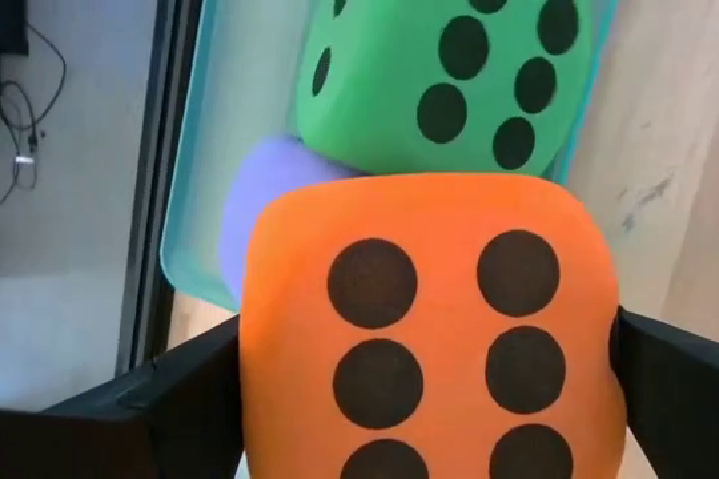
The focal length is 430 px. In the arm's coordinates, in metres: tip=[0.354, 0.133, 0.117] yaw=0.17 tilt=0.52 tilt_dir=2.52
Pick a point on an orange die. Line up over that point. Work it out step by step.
Orange die: at (428, 314)
Going straight down, the gripper lands at: (434, 319)
Offset right in the image ≈ 0.006 m
Offset up in the image ≈ 0.004 m
Image right, in the arm's axes = (cos(yaw), sin(yaw)) = (cos(0.17), sin(0.17)) = (0.986, 0.169)
Image up, in the arm's axes = (-sin(yaw), cos(yaw)) = (-0.169, 0.986)
Move = offset right × image right + offset up × image up = 0.006 × (0.986, 0.169) + 0.004 × (-0.169, 0.986) = (0.005, 0.005) m
Target = tip + move = (0.354, 0.133) + (0.005, 0.005) = (0.359, 0.138) m
Distance to move = √(0.005² + 0.005²) = 0.007 m
Already lined up (within 0.02 m)? 0.007 < 0.02, so yes
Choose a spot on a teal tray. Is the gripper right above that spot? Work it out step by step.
Teal tray: at (239, 108)
Going straight down, the gripper lands at: (434, 319)
Offset right in the image ≈ -0.167 m
Offset up in the image ≈ 0.110 m
Image right, in the arm's axes = (cos(yaw), sin(yaw)) = (cos(0.17), sin(0.17)) = (0.986, 0.169)
Image up, in the arm's axes = (-sin(yaw), cos(yaw)) = (-0.169, 0.986)
Move = offset right × image right + offset up × image up = -0.167 × (0.986, 0.169) + 0.110 × (-0.169, 0.986) = (-0.183, 0.080) m
Target = tip + move = (0.354, 0.133) + (-0.183, 0.080) = (0.171, 0.213) m
Distance to move = √((-0.183)² + 0.080²) = 0.200 m
Lined up (within 0.02 m)? 0.200 ≥ 0.02, so no
